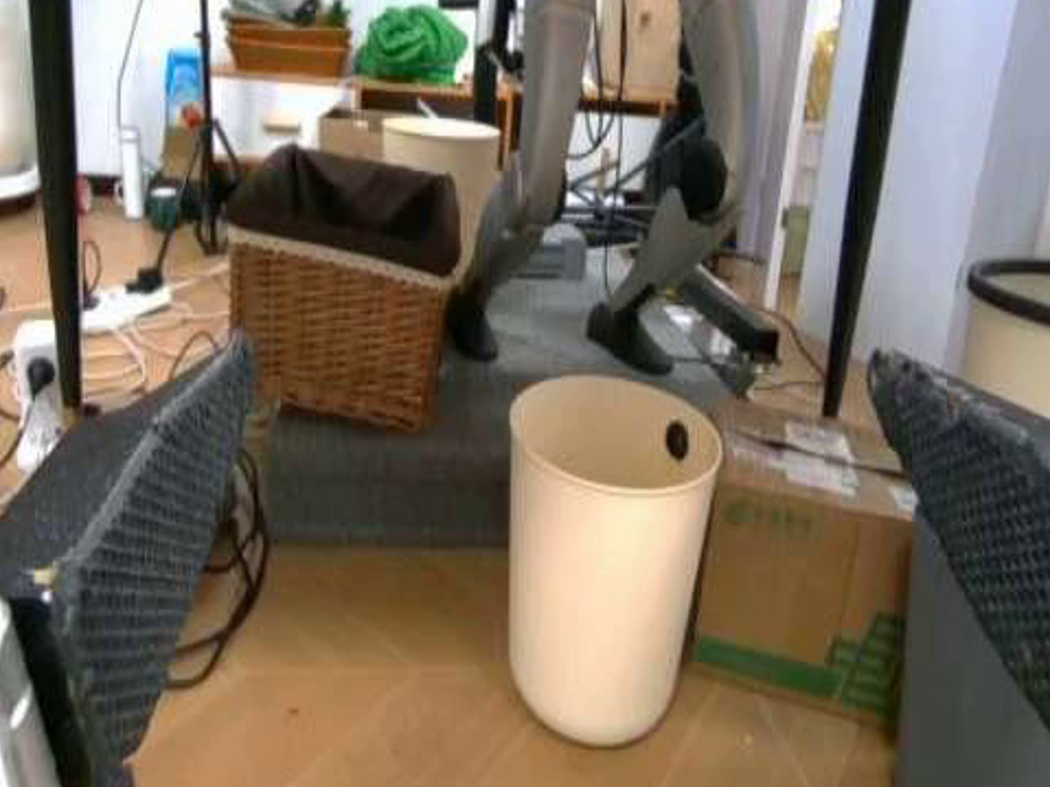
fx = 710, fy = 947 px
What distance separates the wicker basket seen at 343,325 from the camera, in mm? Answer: 992 mm
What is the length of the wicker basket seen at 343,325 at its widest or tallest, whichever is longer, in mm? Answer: 291 mm
